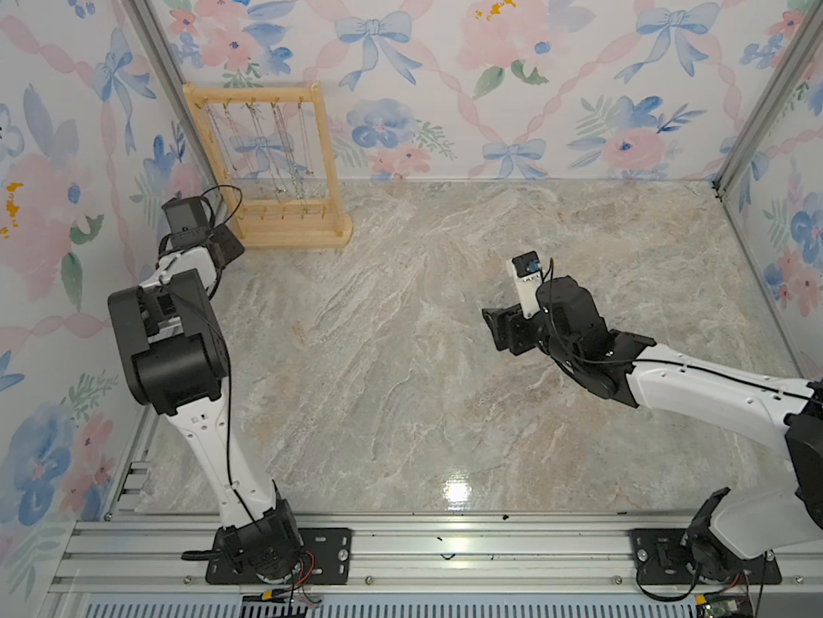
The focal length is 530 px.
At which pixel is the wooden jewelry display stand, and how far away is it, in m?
(314, 224), 1.128 m
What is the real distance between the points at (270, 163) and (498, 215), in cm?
54.5
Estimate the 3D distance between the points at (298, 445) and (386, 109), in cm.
67.3
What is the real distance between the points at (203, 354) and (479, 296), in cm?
58.6
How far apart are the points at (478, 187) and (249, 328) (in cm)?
58.6
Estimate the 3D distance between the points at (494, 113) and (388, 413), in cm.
64.3
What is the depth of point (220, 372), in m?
0.568
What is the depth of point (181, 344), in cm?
56.3
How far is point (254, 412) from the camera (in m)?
0.895
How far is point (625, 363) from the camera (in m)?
0.618
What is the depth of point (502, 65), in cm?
103.6
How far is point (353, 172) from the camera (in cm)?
124.6
